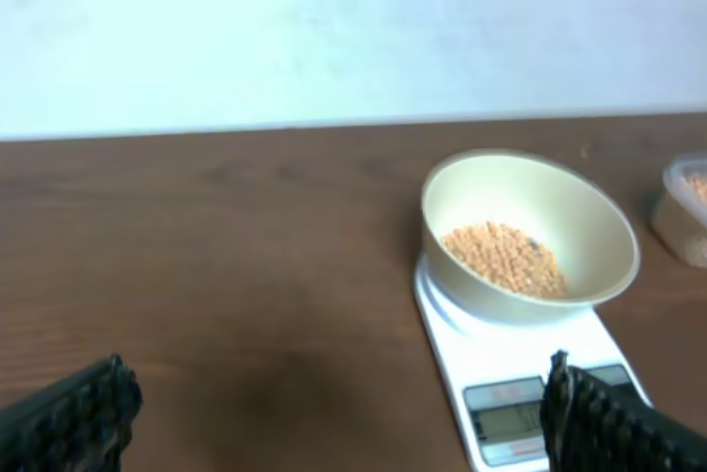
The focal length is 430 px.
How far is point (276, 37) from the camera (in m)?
0.497
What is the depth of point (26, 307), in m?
0.367
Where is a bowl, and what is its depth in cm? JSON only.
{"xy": [499, 185], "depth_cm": 40.2}
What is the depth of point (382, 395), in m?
0.334
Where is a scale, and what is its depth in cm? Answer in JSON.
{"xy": [492, 354], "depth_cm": 33.9}
